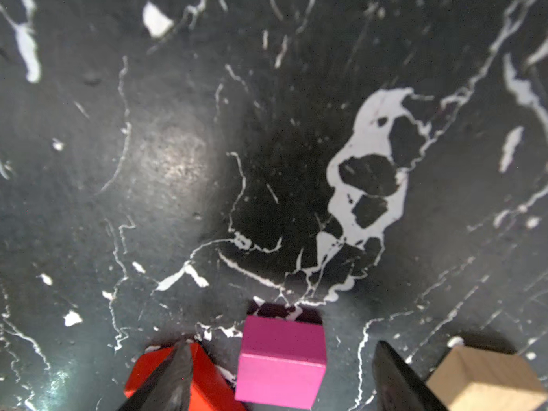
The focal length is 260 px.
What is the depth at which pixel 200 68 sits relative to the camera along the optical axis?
63mm

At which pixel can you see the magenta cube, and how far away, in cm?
[282,361], 9.1 cm

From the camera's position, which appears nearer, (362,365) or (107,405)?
(362,365)

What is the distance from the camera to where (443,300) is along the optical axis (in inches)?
3.63

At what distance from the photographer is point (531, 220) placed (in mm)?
75

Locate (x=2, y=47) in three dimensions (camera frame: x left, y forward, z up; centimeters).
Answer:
(6.4, 6.5, 3.5)

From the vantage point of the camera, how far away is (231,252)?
8.9 centimetres

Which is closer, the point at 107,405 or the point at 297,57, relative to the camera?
the point at 297,57

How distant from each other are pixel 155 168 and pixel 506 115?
0.092 meters

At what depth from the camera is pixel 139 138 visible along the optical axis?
0.238ft

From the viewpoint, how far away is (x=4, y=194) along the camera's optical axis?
84 millimetres

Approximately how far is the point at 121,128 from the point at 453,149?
88 millimetres

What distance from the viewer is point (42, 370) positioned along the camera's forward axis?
5.12 inches

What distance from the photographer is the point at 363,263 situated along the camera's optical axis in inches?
3.43

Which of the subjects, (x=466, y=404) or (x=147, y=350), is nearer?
(x=466, y=404)

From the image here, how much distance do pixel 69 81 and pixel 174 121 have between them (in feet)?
0.086

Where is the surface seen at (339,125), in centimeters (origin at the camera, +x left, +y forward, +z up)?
(-1.7, 6.7, 1.9)
